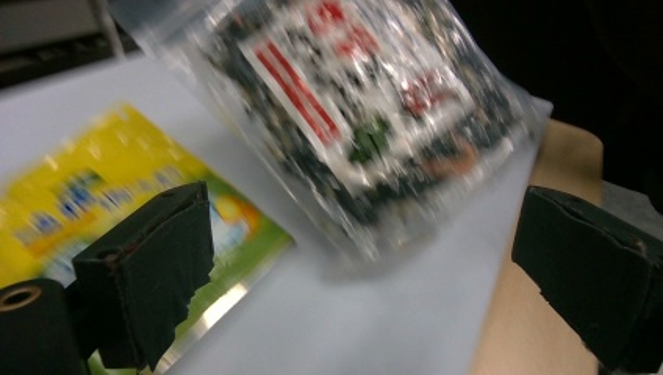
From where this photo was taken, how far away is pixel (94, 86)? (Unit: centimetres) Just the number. 38.5
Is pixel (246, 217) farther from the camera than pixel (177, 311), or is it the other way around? pixel (246, 217)
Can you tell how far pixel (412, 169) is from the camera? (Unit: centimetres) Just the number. 21.3
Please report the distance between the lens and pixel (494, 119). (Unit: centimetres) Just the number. 22.5
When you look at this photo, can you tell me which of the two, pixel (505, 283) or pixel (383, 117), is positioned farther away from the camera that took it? pixel (505, 283)
